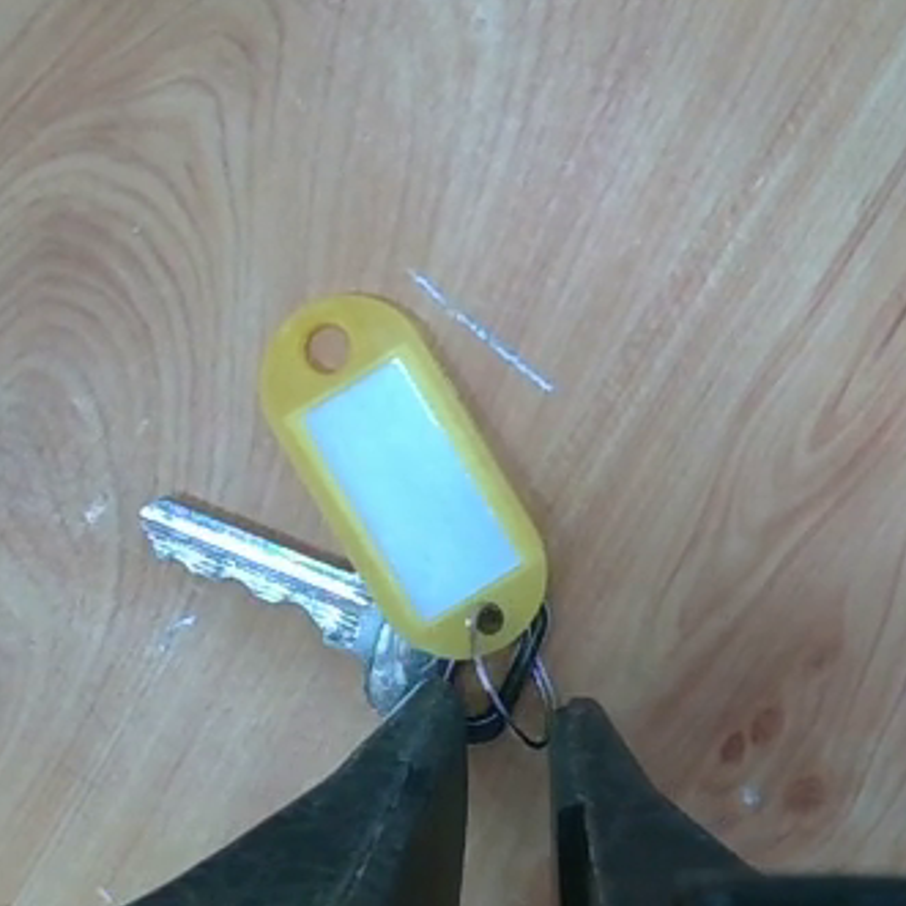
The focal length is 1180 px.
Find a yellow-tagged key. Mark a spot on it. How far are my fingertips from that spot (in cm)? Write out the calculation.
Where the fingertips would meet: at (505, 719), depth ≈ 14.9 cm
Yellow-tagged key: at (390, 458), depth ≈ 14.6 cm
Ahead = object depth − fingertip depth = 14.6 − 14.9 = -0.3 cm
Right of the fingertips ≈ -1.4 cm
Down from the fingertips ≈ -3.3 cm
Distance = √(ahead² + right² + down²) = √((-0.3)² + (-1.4)² + (-3.3)²) = 3.6 cm
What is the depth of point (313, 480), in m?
0.15
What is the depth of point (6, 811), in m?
0.16
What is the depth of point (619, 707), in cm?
15.3
